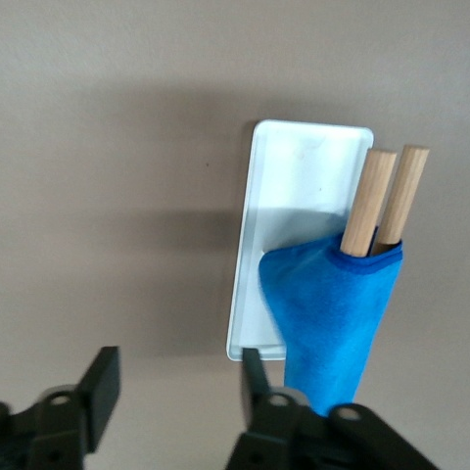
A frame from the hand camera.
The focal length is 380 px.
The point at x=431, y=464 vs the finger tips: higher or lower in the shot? lower
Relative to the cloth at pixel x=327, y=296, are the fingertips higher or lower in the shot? lower
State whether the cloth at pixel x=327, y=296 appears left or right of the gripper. right
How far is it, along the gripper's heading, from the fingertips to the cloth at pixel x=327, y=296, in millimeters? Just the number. 85
